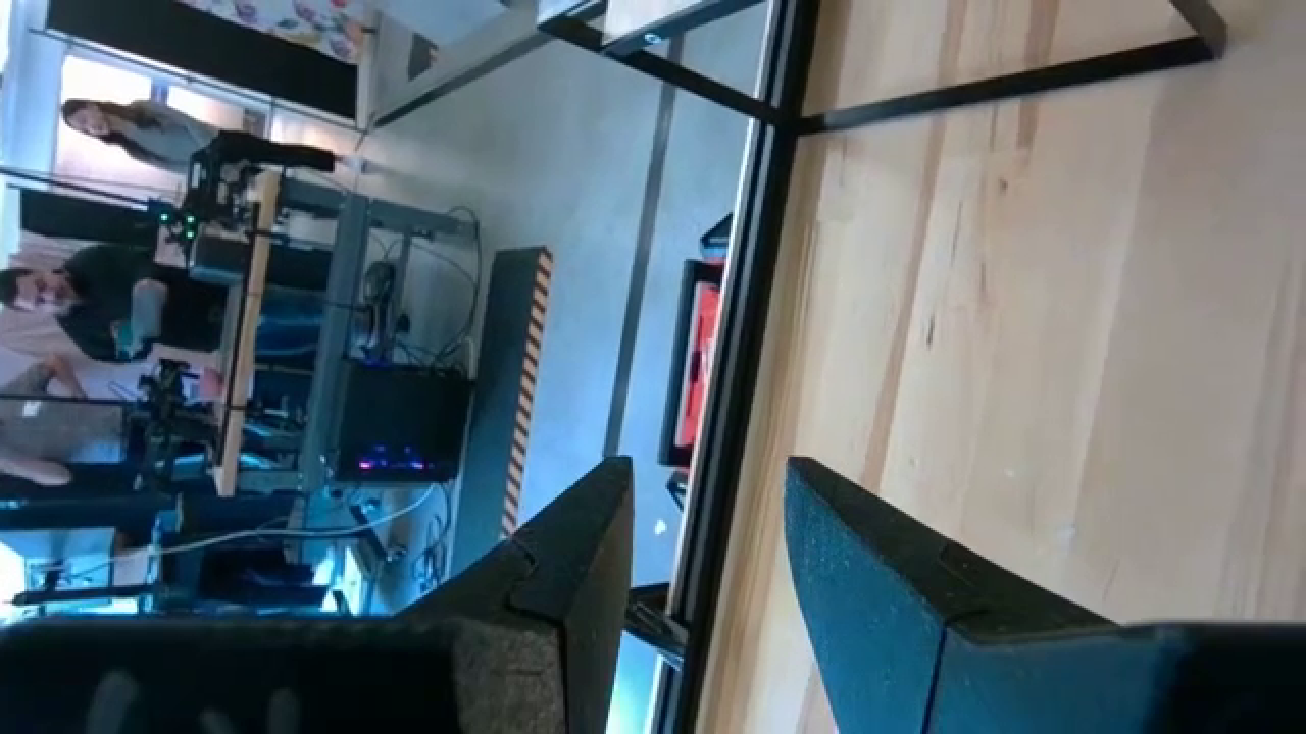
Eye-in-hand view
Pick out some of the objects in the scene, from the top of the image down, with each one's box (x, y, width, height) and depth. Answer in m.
black metal frame: [539, 0, 687, 732]; 0.397 m
wooden workbench: [696, 0, 610, 734]; 0.275 m
wooden workbench: [212, 173, 68, 324]; 2.382 m
black and yellow striped board: [451, 247, 102, 326]; 2.655 m
black computer tower: [329, 361, 144, 122]; 2.743 m

